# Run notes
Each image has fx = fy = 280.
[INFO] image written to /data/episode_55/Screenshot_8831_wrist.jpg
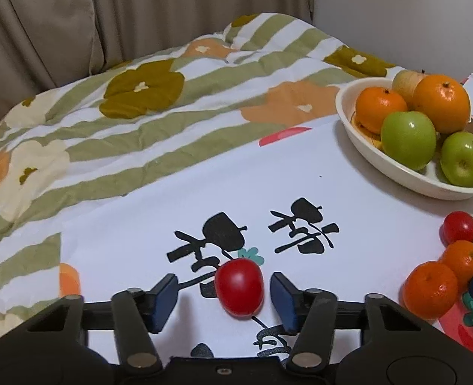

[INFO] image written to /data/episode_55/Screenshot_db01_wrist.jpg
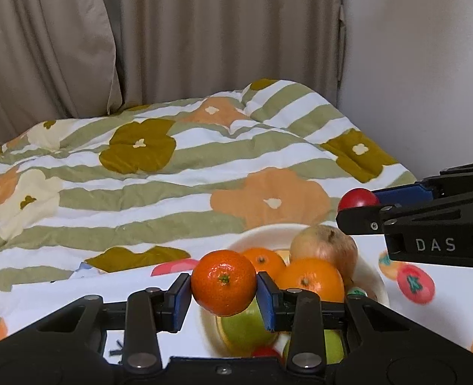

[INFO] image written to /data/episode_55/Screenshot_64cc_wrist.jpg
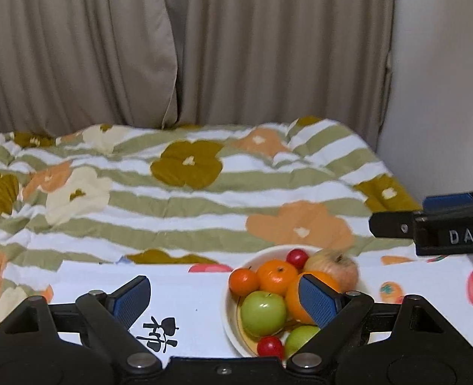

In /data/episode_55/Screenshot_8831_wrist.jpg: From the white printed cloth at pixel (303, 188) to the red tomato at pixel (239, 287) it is 112 mm.
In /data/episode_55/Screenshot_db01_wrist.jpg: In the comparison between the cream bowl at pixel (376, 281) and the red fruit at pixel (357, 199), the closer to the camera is the red fruit.
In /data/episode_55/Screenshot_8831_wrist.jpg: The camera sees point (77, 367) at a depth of 49 mm.
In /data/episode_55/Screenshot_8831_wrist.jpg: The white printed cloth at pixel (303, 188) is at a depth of 233 mm.
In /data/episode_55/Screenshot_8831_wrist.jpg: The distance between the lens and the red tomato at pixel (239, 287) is 155 mm.
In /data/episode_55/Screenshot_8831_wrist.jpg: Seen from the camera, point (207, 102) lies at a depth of 687 mm.
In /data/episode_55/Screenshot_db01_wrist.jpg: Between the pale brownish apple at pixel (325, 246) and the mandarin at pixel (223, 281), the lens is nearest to the mandarin.
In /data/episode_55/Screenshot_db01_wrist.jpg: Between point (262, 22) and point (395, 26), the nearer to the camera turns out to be point (395, 26).
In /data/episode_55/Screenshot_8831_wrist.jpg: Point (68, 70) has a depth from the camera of 857 mm.
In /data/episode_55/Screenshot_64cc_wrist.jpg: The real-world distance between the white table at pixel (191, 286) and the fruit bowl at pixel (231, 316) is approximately 86 mm.
